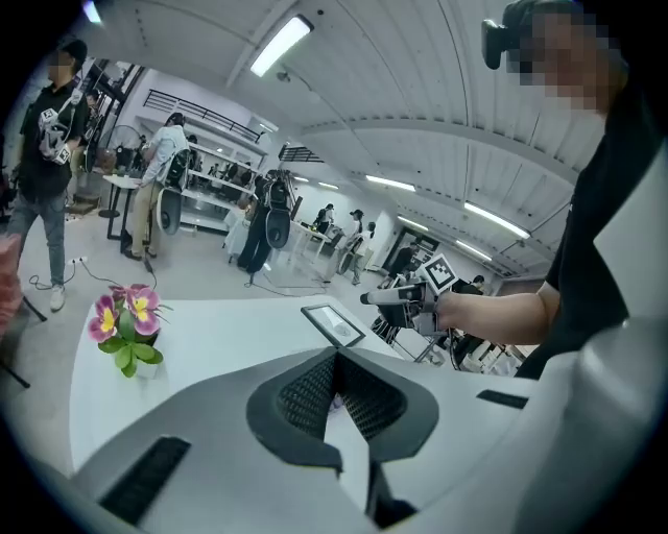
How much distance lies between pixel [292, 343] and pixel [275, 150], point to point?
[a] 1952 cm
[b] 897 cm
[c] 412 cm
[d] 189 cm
[c] 412 cm
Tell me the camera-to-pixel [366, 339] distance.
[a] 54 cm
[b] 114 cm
[a] 54 cm
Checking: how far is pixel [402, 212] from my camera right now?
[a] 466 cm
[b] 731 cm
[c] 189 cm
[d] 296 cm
[a] 466 cm
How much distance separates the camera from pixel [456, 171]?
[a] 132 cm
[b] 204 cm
[b] 204 cm
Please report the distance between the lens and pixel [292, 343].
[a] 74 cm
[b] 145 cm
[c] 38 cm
[c] 38 cm
